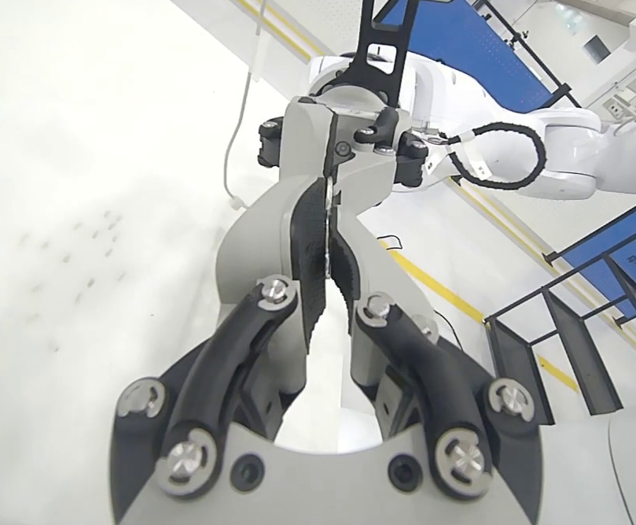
[request] Estimate how far from the lens the tabletop seen at (x=81, y=246) is. Report lengths in metres.
[reply] 0.29 metres
[request] From the camera's point of view, which is nearer: the spot at (x=85, y=412) or the spot at (x=544, y=375)?
[reply] the spot at (x=85, y=412)
[request] How much more distant than the spot at (x=571, y=260) is the spot at (x=578, y=36)? Report lengths in metres.
[reply] 0.75 metres
[request] What is the distance between the camera and the spot at (x=560, y=515)? Report lengths in metres.
[reply] 0.34 metres
[request] I'm trying to tell which is farther from the camera, the spot at (x=549, y=275) or the spot at (x=439, y=12).
[reply] the spot at (x=549, y=275)
[request] Could you tell me how far apart the tabletop seen at (x=81, y=246) and the spot at (x=85, y=412) really are? Report lengths in metres.
[reply] 0.12 metres
